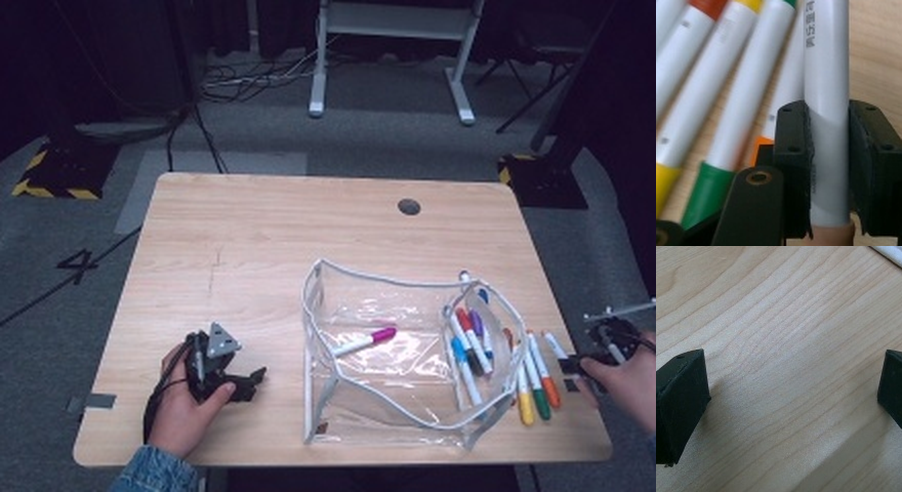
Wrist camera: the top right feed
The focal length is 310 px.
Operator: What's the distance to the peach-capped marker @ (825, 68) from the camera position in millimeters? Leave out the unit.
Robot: 92
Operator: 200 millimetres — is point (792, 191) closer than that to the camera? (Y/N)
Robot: Y
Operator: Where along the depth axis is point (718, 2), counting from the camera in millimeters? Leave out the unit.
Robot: 146
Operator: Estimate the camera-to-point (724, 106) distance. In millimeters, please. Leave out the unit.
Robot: 156
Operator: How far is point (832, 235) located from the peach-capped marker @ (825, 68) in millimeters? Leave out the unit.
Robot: 49
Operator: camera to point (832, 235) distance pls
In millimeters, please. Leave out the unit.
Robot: 91
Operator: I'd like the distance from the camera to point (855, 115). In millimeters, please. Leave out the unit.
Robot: 91
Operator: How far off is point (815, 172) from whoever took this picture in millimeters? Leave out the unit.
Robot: 93
